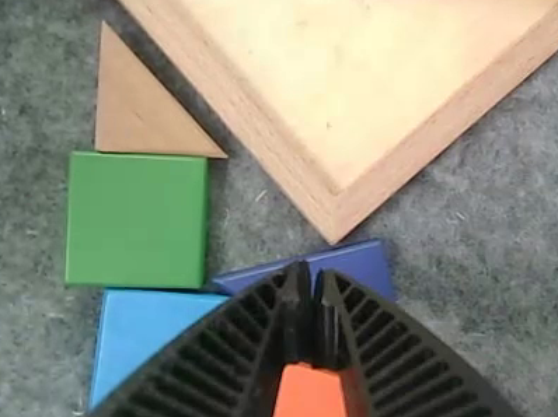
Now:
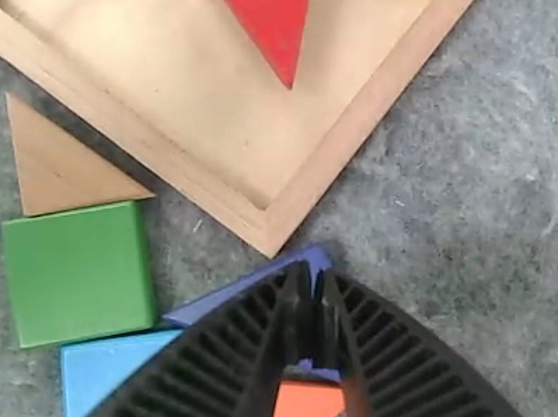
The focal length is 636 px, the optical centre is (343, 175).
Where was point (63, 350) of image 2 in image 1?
[106, 293]
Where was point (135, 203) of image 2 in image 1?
[206, 161]
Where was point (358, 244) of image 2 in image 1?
[412, 247]
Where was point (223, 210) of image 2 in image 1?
[295, 187]
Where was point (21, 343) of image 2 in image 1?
[66, 278]
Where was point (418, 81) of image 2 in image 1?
[505, 101]
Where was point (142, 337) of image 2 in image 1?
[186, 296]
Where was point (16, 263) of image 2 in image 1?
[77, 195]
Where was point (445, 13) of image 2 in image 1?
[546, 40]
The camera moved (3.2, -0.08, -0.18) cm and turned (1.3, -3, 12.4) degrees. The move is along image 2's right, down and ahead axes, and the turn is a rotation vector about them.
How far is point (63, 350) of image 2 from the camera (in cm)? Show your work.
Match in image 1: (106, 293)
Lens distortion: small
With the camera's turn undone = (106, 293) rotated by (-1.3, 3, -12.4) degrees = (174, 350)
Disparity in x = 174 - 63 = 111 px
Pixels from centre = 174 - 343 = -169 px
Depth = (focal length · move right - pixels from centre · move ahead) / disparity = (636 · 3.2 - (-169) · (-0.18)) / 111 = (2035.2 - 30.42) / 111 = 2004.78 / 111 = 18.1 cm
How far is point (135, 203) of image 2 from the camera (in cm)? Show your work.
Match in image 1: (206, 161)
Lens distortion: small
With the camera's turn undone = (206, 161) rotated by (-1.3, 3, -12.4) degrees = (242, 201)
Disparity in x = 242 - 135 = 107 px
Pixels from centre = 242 - 343 = -101 px
Depth = (focal length · move right - pixels from centre · move ahead) / disparity = (636 · 3.2 - (-101) · (-0.18)) / 107 = (2035.2 - 18.18) / 107 = 2017.02 / 107 = 18.9 cm
